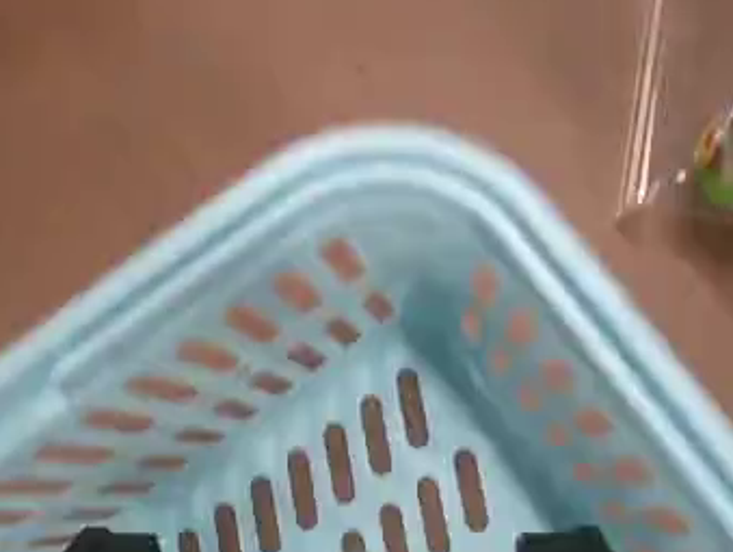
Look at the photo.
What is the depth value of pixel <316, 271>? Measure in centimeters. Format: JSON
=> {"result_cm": 28.5}
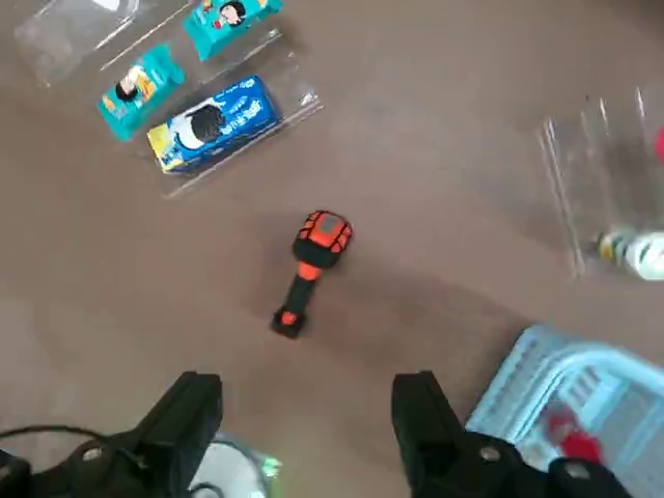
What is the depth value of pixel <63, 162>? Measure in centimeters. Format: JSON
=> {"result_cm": 67.7}
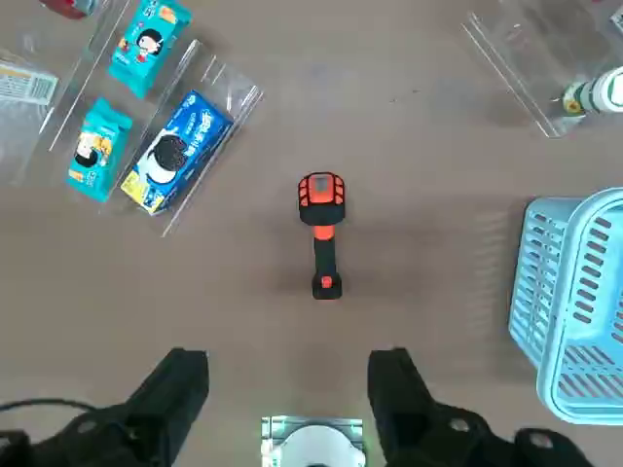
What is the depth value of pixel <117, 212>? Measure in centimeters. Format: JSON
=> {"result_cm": 64.0}
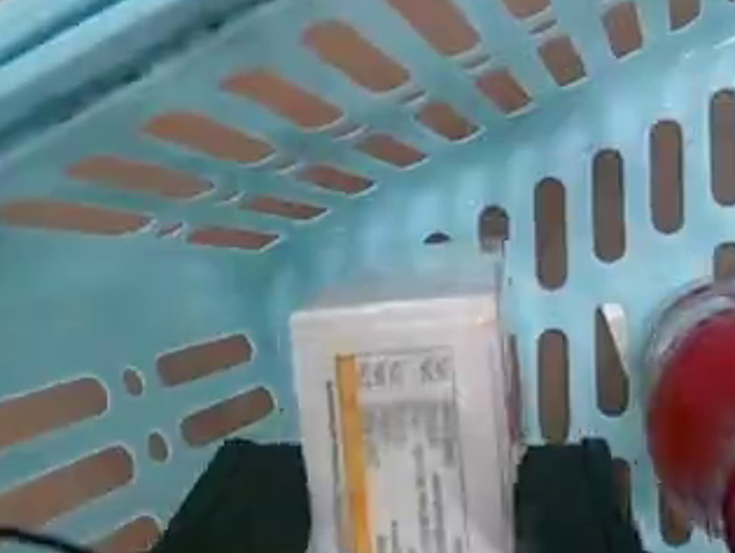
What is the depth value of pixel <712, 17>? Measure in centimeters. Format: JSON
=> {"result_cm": 26.7}
